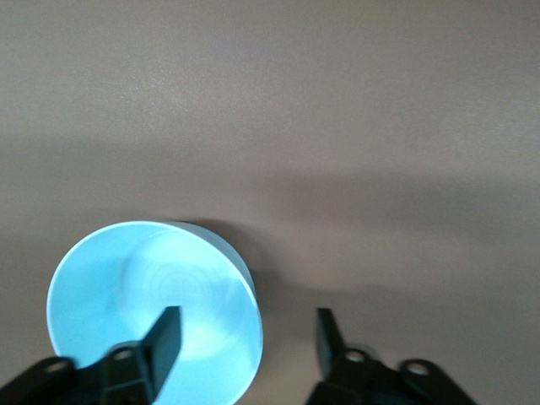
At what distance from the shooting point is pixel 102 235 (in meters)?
0.171

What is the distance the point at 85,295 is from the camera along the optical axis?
0.190m

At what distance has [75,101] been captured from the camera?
198 mm

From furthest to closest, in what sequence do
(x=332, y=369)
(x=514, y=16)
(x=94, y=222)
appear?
(x=94, y=222) → (x=514, y=16) → (x=332, y=369)

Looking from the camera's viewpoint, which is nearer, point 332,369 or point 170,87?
point 332,369

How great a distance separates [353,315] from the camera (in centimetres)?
20.4

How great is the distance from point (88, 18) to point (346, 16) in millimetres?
148

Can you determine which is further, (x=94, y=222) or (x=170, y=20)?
(x=94, y=222)

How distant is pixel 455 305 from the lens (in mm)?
196

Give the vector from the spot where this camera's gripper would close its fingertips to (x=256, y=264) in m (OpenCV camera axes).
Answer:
(0.001, -0.022, 0.040)

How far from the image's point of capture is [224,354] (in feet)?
0.682

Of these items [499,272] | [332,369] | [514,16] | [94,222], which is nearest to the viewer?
[332,369]

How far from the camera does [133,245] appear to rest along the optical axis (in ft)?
0.657

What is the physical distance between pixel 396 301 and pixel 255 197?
0.107m

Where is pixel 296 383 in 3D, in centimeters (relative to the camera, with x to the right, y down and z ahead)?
(1.6, 12.0, 21.6)

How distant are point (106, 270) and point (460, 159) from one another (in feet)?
0.713

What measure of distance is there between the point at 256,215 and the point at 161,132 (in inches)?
2.98

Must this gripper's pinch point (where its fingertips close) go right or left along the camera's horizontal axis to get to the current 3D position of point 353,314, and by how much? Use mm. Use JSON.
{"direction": "right", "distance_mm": 62}

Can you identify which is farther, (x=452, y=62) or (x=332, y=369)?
(x=452, y=62)

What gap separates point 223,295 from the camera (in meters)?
0.208

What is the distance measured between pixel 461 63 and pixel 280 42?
9.8 cm

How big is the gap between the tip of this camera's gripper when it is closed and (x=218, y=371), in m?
0.064

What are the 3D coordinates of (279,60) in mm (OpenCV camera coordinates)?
(4, -80, 182)

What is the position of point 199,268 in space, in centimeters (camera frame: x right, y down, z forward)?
(-4.6, 4.1, 20.5)

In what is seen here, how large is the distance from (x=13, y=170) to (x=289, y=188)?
0.590 feet

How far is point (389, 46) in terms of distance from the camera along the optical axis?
0.175 m

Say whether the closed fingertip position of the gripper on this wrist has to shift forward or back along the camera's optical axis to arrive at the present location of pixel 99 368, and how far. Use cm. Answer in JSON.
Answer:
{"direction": "back", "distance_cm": 5.0}
